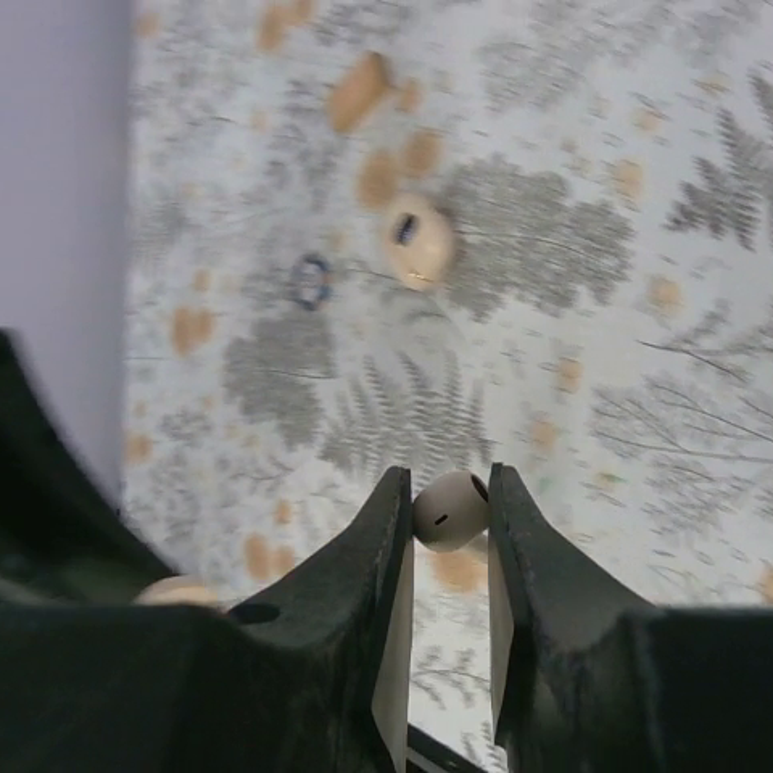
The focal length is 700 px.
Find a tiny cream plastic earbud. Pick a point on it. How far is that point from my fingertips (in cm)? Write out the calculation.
Where the fingertips would meet: at (452, 480), depth ≈ 14.9 cm
Tiny cream plastic earbud: at (417, 234), depth ≈ 38.7 cm
Ahead = object depth − fingertip depth = 38.7 − 14.9 = 23.8 cm
Right of the fingertips ≈ -2.0 cm
Down from the fingertips ≈ -10.7 cm
Distance = √(ahead² + right² + down²) = √(23.8² + (-2.0)² + (-10.7)²) = 26.2 cm
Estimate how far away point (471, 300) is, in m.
0.390
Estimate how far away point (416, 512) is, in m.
0.144
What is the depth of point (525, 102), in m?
0.361
